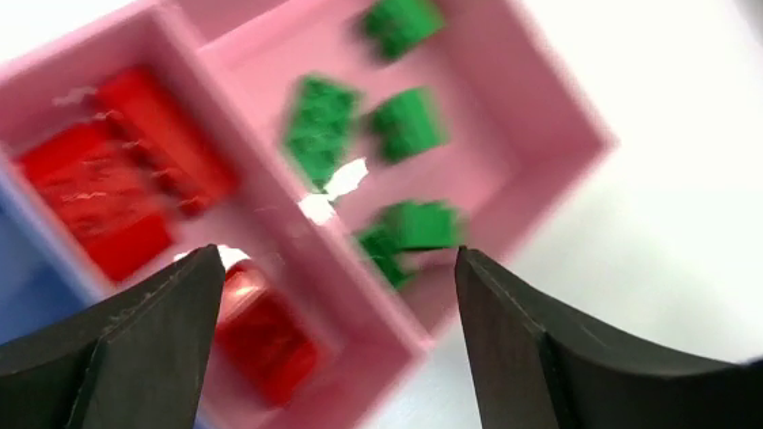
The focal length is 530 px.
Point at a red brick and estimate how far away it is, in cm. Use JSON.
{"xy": [261, 337], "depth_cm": 22.7}
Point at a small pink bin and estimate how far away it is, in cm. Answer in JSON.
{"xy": [57, 52], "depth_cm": 16.8}
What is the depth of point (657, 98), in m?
0.399
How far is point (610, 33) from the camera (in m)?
0.391
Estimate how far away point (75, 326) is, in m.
0.091
